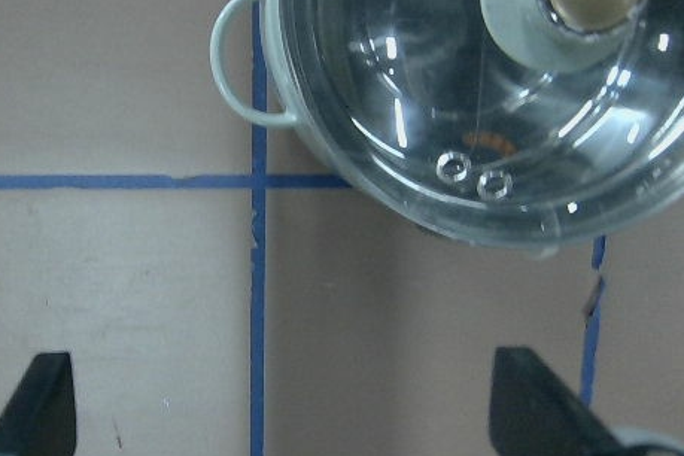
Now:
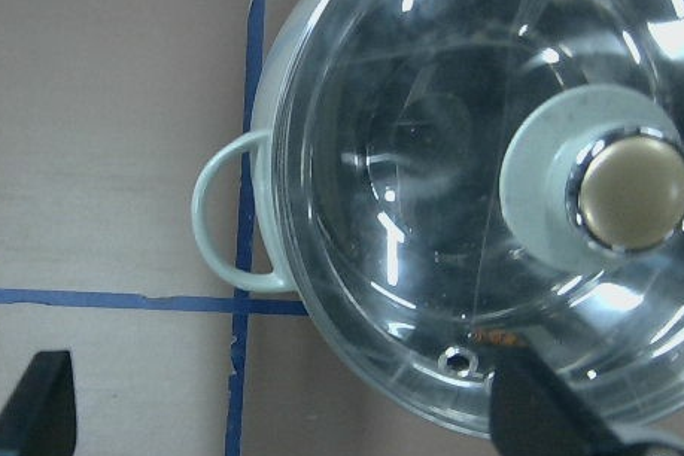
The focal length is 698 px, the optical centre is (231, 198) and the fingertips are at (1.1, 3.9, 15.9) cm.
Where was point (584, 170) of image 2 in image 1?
out of view
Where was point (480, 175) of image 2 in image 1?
[472, 34]
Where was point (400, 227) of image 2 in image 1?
[401, 91]
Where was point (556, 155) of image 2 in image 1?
out of view
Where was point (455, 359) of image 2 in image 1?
[450, 164]
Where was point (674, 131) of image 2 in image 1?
out of view
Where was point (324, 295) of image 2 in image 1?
[330, 123]
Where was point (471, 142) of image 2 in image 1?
[462, 6]
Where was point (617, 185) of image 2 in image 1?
out of view
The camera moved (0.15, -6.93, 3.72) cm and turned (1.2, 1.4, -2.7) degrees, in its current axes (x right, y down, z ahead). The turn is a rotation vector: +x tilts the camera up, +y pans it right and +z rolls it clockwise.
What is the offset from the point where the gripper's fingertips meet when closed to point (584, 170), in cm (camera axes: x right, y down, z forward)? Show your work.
Same point in image 1: out of view, so can't triangulate
Estimated depth ≈ 23.5 cm
Right of the camera = (x - centre x) * depth / focal length = (584 - 231) * 23.5 / 698 = 11.9 cm
Down from the camera = (y - centre y) * depth / focal length = (170 - 198) * 23.5 / 698 = -0.9 cm
From the fingertips = (right, down, depth) - fingertips = (11.9, -0.9, 23.5) - (1.1, 3.9, 15.9) = (10.8, -4.8, 7.6) cm
Would the fingertips close on that exact spot? no
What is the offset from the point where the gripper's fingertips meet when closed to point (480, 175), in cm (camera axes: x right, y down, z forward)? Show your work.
Same point in image 1: (472, 34)
Lens distortion: small
With the camera's turn undone = (472, 34) rotated by (-1.2, -1.4, 2.7) degrees = (459, 62)
Parallax in y = 62 - 175 = -113 px
Pixels from centre = 62 - 198 = -136 px
Depth = (focal length * move down - pixels from centre * move ahead) / parallax = (698 * (-6.93) - (-136) * 3.72) / (-113) = (-4837.14 - (-505.92)) / (-113) = -4331.22 / (-113) = 38.3 cm
Right of the camera = (x - centre x) * depth / focal length = (480 - 231) * 38.3 / 698 = 13.7 cm
Down from the camera = (y - centre y) * depth / focal length = (175 - 198) * 38.3 / 698 = -1.3 cm
From the fingertips = (right, down, depth) - fingertips = (13.7, -1.3, 38.3) - (1.1, 3.9, 15.9) = (12.6, -5.2, 22.4) cm
Would the fingertips close on that exact spot? no
